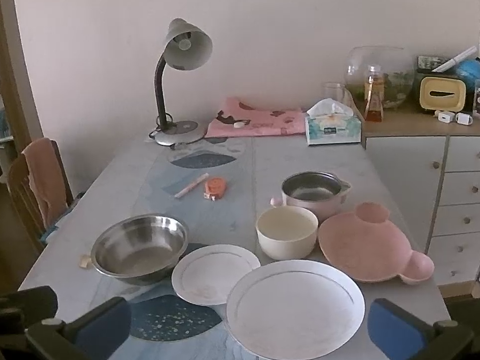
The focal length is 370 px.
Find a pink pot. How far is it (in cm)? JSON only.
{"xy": [314, 186], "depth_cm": 79.2}
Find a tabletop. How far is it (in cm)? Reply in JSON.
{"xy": [140, 194], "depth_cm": 93.7}
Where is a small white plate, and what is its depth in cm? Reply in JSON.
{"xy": [214, 275], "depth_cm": 65.7}
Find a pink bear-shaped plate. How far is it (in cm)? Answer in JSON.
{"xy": [368, 246], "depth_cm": 67.6}
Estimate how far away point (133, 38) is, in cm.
125.5
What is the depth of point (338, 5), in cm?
118.4
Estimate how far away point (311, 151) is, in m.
1.073
